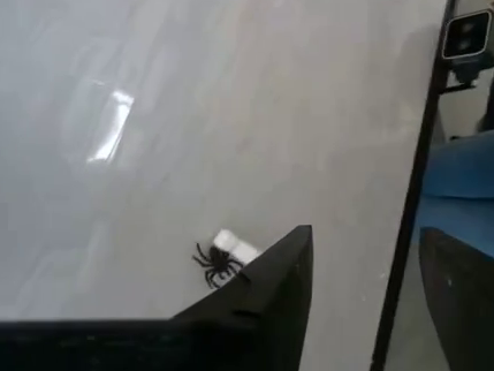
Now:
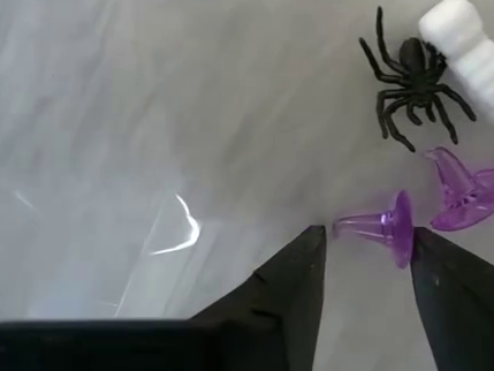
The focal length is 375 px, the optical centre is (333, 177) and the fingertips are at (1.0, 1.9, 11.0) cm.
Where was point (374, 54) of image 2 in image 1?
[199, 259]
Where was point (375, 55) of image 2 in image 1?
[200, 259]
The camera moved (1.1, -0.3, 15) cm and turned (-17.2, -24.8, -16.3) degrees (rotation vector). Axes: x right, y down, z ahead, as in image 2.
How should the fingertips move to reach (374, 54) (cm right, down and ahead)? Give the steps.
Same point in image 1: (199, 259)
Lens distortion: small
Corrected for the turn = (199, 259) rotated by (17.2, 24.8, 16.3) degrees = (366, 128)
Parallax in y = 128 - 54 = 74 px
Pixels from centre = 128 - 177 = -49 px
Depth = (focal length * move down - pixels from centre * move ahead) / parallax = (375 * (-0.3) - (-49) * 15) / 74 = (-112.5 - (-735)) / 74 = 622.5 / 74 = 8.4 cm
Right of the camera = (x - centre x) * depth / focal length = (374 - 333) * 8.4 / 375 = 0.9 cm
Down from the camera = (y - centre y) * depth / focal length = (54 - 177) * 8.4 / 375 = -2.8 cm
From the fingertips = (right, down, depth) - fingertips = (0.9, -2.8, 8.4) - (1.0, 1.9, 11.0) = (-0.1, -4.7, -2.6) cm
Is that point where the fingertips would close? no
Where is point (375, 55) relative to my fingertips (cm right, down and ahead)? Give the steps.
Same point in image 1: (200, 259)
Lens distortion: small
Corrected for the turn = (200, 259) rotated by (17.2, 24.8, 16.3) degrees = (367, 128)
Parallax in y = 128 - 55 = 73 px
Pixels from centre = 128 - 177 = -49 px
Depth = (focal length * move down - pixels from centre * move ahead) / parallax = (375 * (-0.3) - (-49) * 15) / 73 = (-112.5 - (-735)) / 73 = 622.5 / 73 = 8.5 cm
Right of the camera = (x - centre x) * depth / focal length = (375 - 333) * 8.5 / 375 = 1.0 cm
Down from the camera = (y - centre y) * depth / focal length = (55 - 177) * 8.5 / 375 = -2.8 cm
From the fingertips = (right, down, depth) - fingertips = (1.0, -2.8, 8.5) - (1.0, 1.9, 11.0) = (0.0, -4.7, -2.5) cm
Is that point where the fingertips would close? no
